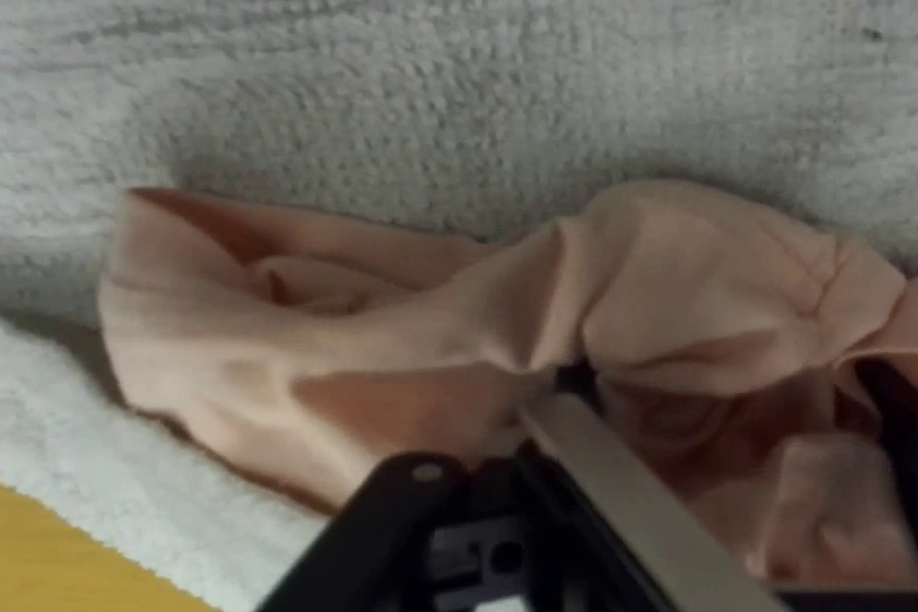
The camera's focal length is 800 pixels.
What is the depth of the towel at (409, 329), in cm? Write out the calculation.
Real size ≈ 14.9 cm
Edges: (103, 280), (871, 403)
Apparent size = √((871 − 103)² + (403 − 280)²) = 778 px
Distance = focal length × real size / apparent size = 800 × 14.9 / 778 = 15.3 cm
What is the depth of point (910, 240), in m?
0.156
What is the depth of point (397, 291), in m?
0.164
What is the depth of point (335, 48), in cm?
14.8
